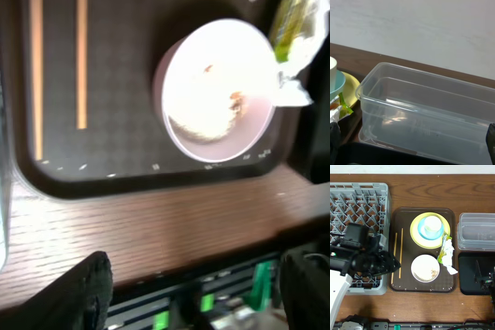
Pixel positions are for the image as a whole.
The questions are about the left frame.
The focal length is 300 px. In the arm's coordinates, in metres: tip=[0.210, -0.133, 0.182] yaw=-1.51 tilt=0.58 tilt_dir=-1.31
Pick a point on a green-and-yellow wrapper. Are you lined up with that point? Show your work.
Green-and-yellow wrapper: pixel (297, 31)
Spot straight below the gripper: (66, 136)
Gap right in the image ~ 0.201 m
Gap up in the image ~ 0.084 m
Image right, in the arm's axes = (cos(yaw), sin(yaw)) = (cos(-1.51), sin(-1.51)) = (0.061, -0.998)
Image up, in the arm's axes = (-sin(yaw), cos(yaw)) = (0.998, 0.061)
Move = gap right * image right + gap up * image up = 0.201 * (0.061, -0.998) + 0.084 * (0.998, 0.061) = (0.096, -0.195) m
New position = tip + move = (0.210, -0.133) + (0.096, -0.195) = (0.306, -0.328) m
Distance to move = sqrt(0.096**2 + (-0.195)**2) = 0.217 m
Lined up (within 0.02 m)? 0.217 >= 0.02, so no
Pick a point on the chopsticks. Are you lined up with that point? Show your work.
Chopsticks: pixel (36, 77)
Spot straight below the gripper: (66, 136)
Gap right in the image ~ -0.015 m
Gap up in the image ~ 0.046 m
Image right, in the arm's axes = (cos(yaw), sin(yaw)) = (cos(-1.51), sin(-1.51)) = (0.061, -0.998)
Image up, in the arm's axes = (-sin(yaw), cos(yaw)) = (0.998, 0.061)
Move = gap right * image right + gap up * image up = -0.015 * (0.061, -0.998) + 0.046 * (0.998, 0.061) = (0.045, 0.018) m
New position = tip + move = (0.210, -0.133) + (0.045, 0.018) = (0.255, -0.115) m
Distance to move = sqrt(0.045**2 + 0.018**2) = 0.048 m
Lined up (within 0.02 m)? 0.048 >= 0.02, so no
